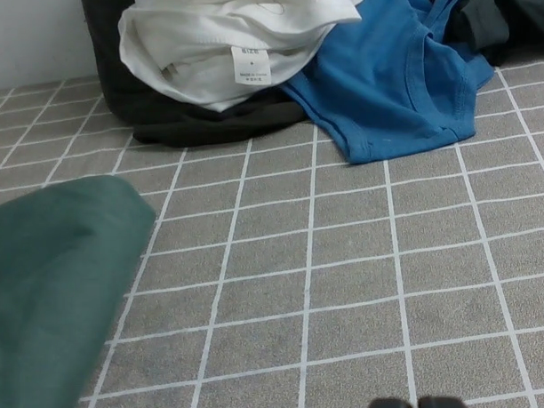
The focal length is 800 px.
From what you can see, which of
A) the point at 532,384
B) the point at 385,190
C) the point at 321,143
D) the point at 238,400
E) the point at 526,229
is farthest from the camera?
the point at 321,143

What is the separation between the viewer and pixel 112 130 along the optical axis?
0.671 metres

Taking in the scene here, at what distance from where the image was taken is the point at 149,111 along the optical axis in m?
0.632

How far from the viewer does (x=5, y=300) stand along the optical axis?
0.410 m

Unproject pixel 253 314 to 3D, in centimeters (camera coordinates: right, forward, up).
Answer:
(-0.9, 41.4, -5.6)

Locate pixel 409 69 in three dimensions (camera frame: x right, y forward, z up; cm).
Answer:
(9.9, 58.0, 9.7)

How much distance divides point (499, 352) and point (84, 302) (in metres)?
0.196

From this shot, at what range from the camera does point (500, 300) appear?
0.380 m

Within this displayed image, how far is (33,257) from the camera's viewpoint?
430 mm

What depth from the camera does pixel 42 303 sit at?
393 mm

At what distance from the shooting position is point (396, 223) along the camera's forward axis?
0.460 m

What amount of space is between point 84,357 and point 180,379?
44 mm

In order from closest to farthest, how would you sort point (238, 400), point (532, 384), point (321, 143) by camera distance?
point (532, 384), point (238, 400), point (321, 143)

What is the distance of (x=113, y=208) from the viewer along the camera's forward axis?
452 millimetres

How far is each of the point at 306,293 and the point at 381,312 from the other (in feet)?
0.150

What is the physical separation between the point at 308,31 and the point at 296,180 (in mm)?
116

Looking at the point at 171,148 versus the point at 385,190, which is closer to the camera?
the point at 385,190

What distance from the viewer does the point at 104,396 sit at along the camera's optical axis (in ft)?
1.265

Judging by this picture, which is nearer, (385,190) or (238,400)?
(238,400)

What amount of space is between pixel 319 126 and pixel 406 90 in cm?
6.9

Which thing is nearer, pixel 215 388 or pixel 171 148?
pixel 215 388

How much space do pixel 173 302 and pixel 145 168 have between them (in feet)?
0.580

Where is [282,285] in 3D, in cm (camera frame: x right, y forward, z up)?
(0.5, 43.1, -4.4)
